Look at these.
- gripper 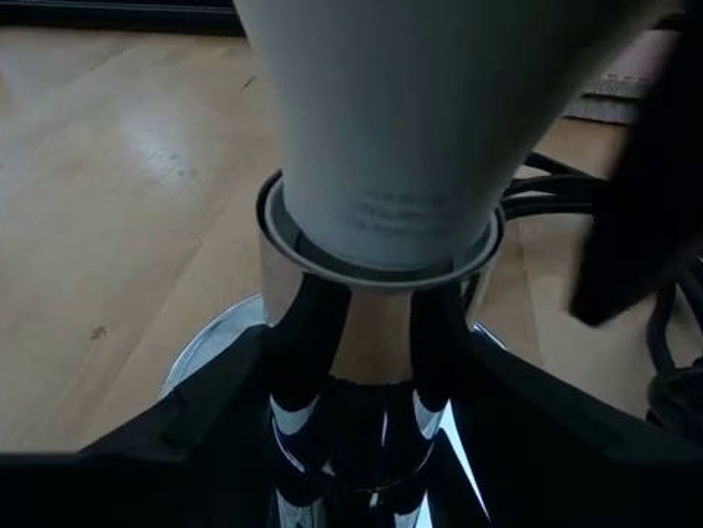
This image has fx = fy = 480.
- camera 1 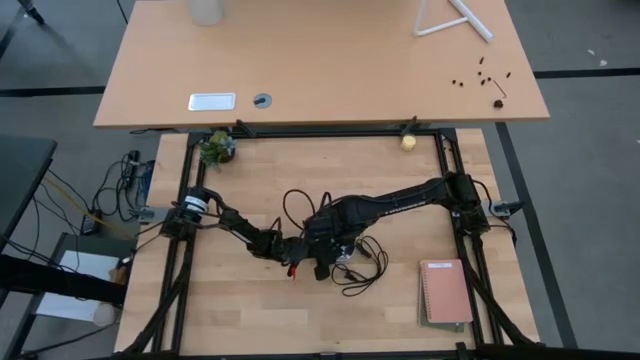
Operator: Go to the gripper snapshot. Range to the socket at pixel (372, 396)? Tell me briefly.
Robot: Estimated at 0.088 m.
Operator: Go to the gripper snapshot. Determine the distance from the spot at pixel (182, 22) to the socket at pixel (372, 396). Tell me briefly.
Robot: ~0.458 m
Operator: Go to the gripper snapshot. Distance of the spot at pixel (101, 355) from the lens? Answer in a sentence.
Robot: The spot at pixel (101, 355) sits about 0.150 m away.
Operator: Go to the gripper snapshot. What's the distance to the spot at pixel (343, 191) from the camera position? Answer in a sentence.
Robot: The camera is 0.064 m from the spot at pixel (343, 191).
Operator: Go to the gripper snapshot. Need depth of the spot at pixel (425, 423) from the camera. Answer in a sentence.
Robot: I'd estimate 0.096 m.
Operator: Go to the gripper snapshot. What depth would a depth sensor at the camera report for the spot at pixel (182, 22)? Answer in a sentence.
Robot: The depth is 0.434 m.
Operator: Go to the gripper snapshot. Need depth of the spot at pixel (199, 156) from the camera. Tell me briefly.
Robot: Estimated at 0.257 m.
